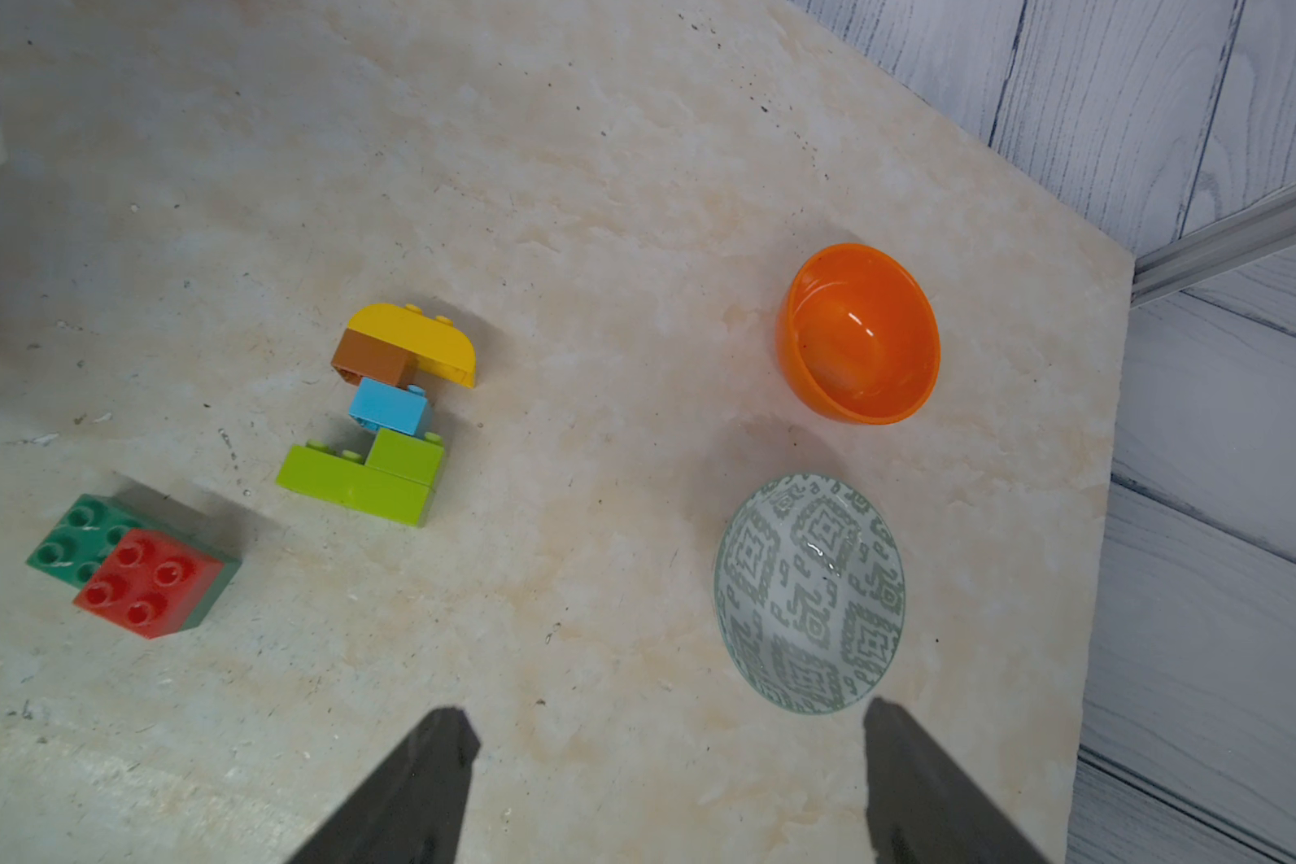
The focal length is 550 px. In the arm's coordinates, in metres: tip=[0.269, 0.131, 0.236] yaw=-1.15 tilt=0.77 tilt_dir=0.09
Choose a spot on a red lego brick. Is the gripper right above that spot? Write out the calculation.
Red lego brick: at (152, 581)
Where the gripper would land: (552, 610)
Offset right in the picture ≈ -0.167 m
Offset up in the picture ≈ 0.017 m
Picture right, in the arm's axes = (cos(yaw), sin(yaw)) = (cos(-1.15), sin(-1.15)) = (0.408, -0.913)
Picture up, in the arm's axes = (-sin(yaw), cos(yaw)) = (0.913, 0.408)
Move = offset right · picture right + offset up · picture up = -0.167 · (0.408, -0.913) + 0.017 · (0.913, 0.408) = (-0.053, 0.159) m
Target = tip + move = (0.269, 0.131) + (-0.053, 0.159) = (0.216, 0.290) m
Distance to move = √((-0.053)² + 0.159²) = 0.168 m
Lined up (within 0.02 m)? 0.168 ≥ 0.02, so no
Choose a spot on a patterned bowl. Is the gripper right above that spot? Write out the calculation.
Patterned bowl: at (808, 570)
Where the gripper would land: (552, 610)
Offset right in the picture ≈ 0.151 m
Offset up in the picture ≈ 0.020 m
Picture right, in the arm's axes = (cos(yaw), sin(yaw)) = (cos(-1.15), sin(-1.15)) = (0.408, -0.913)
Picture up, in the arm's axes = (-sin(yaw), cos(yaw)) = (0.913, 0.408)
Move = offset right · picture right + offset up · picture up = 0.151 · (0.408, -0.913) + 0.020 · (0.913, 0.408) = (0.080, -0.130) m
Target = tip + move = (0.269, 0.131) + (0.080, -0.130) = (0.349, 0.001) m
Distance to move = √(0.080² + (-0.130)²) = 0.153 m
Lined up (within 0.02 m)? 0.153 ≥ 0.02, so no
